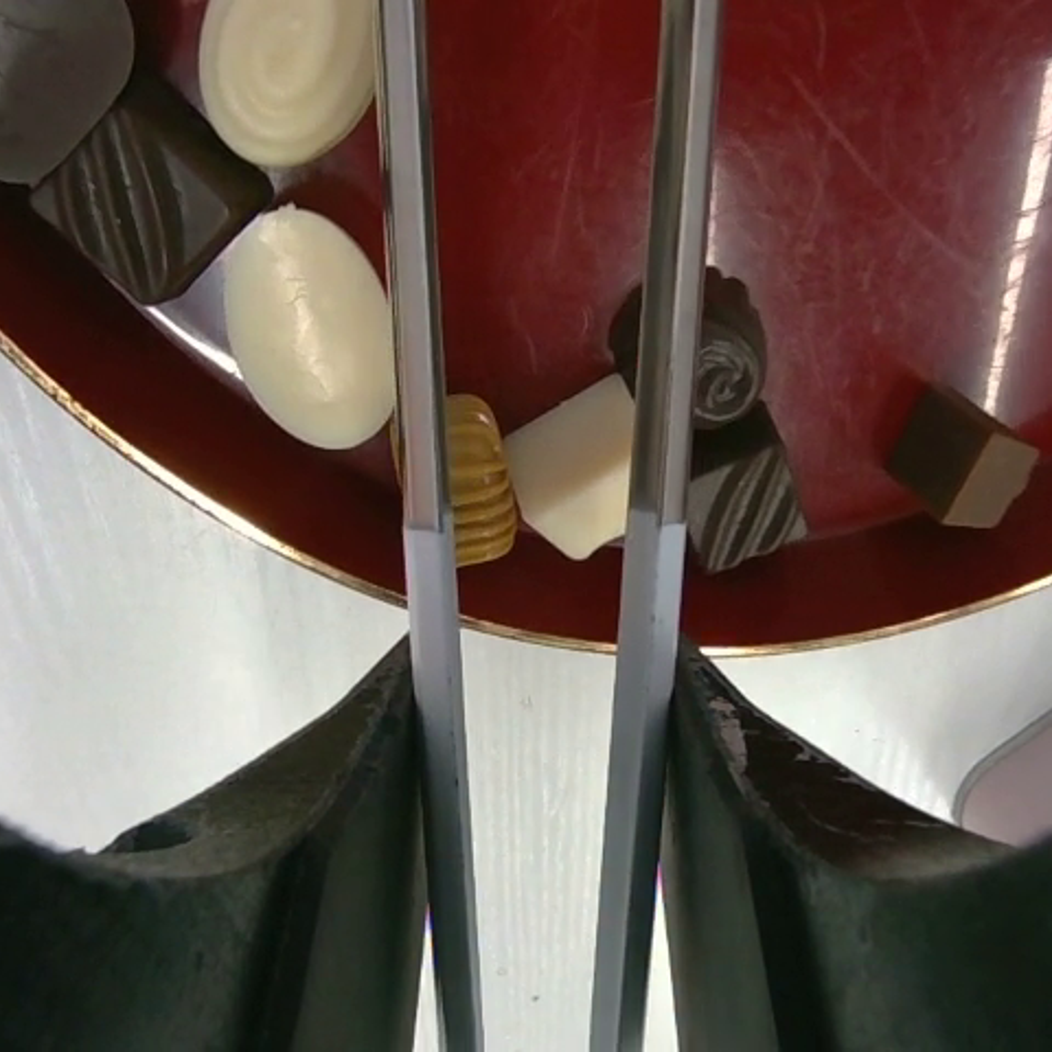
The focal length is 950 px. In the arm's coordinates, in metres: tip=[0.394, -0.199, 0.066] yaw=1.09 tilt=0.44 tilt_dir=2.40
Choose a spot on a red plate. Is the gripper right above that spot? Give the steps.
Red plate: at (985, 152)
Going straight down, the gripper lands at: (522, 535)
Error right in the image ≈ 0.086 m
Error up in the image ≈ 0.069 m
Image right, in the arm's axes = (cos(yaw), sin(yaw)) = (cos(1.09), sin(1.09)) = (0.462, 0.887)
Image up, in the arm's axes = (-sin(yaw), cos(yaw)) = (-0.887, 0.462)
Move = error right * image right + error up * image up = 0.086 * (0.462, 0.887) + 0.069 * (-0.887, 0.462) = (-0.021, 0.108) m
New position = tip + move = (0.394, -0.199) + (-0.021, 0.108) = (0.373, -0.091) m
Distance to move = sqrt((-0.021)^2 + 0.108^2) = 0.110 m
Lined up (within 0.02 m)? 0.110 >= 0.02, so no
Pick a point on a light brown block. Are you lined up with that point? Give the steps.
Light brown block: at (958, 461)
Going straight down, the gripper lands at: (522, 535)
Error right in the image ≈ 0.081 m
Error up in the image ≈ 0.015 m
Image right, in the arm's axes = (cos(yaw), sin(yaw)) = (cos(1.09), sin(1.09)) = (0.462, 0.887)
Image up, in the arm's axes = (-sin(yaw), cos(yaw)) = (-0.887, 0.462)
Move = error right * image right + error up * image up = 0.081 * (0.462, 0.887) + 0.015 * (-0.887, 0.462) = (0.024, 0.079) m
New position = tip + move = (0.394, -0.199) + (0.024, 0.079) = (0.418, -0.120) m
Distance to move = sqrt(0.024^2 + 0.079^2) = 0.083 m
Lined up (within 0.02 m)? 0.083 >= 0.02, so no
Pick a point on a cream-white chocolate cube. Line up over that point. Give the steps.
Cream-white chocolate cube: at (573, 448)
Going straight down, the gripper lands at: (522, 535)
Error right in the image ≈ 0.009 m
Error up in the image ≈ 0.022 m
Image right, in the arm's axes = (cos(yaw), sin(yaw)) = (cos(1.09), sin(1.09)) = (0.462, 0.887)
Image up, in the arm's axes = (-sin(yaw), cos(yaw)) = (-0.887, 0.462)
Move = error right * image right + error up * image up = 0.009 * (0.462, 0.887) + 0.022 * (-0.887, 0.462) = (-0.015, 0.018) m
New position = tip + move = (0.394, -0.199) + (-0.015, 0.018) = (0.379, -0.181) m
Distance to move = sqrt((-0.015)^2 + 0.018^2) = 0.023 m
Lined up before moving (within 0.02 m)? 0.023 >= 0.02, so no
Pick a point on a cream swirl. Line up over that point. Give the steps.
Cream swirl: at (288, 49)
Going straight down, the gripper lands at: (522, 535)
Error right in the image ≈ -0.032 m
Error up in the image ≈ 0.086 m
Image right, in the arm's axes = (cos(yaw), sin(yaw)) = (cos(1.09), sin(1.09)) = (0.462, 0.887)
Image up, in the arm's axes = (-sin(yaw), cos(yaw)) = (-0.887, 0.462)
Move = error right * image right + error up * image up = -0.032 * (0.462, 0.887) + 0.086 * (-0.887, 0.462) = (-0.091, 0.011) m
New position = tip + move = (0.394, -0.199) + (-0.091, 0.011) = (0.303, -0.188) m
Distance to move = sqrt((-0.091)^2 + 0.011^2) = 0.092 m
Lined up before moving (within 0.02 m)? 0.092 >= 0.02, so no
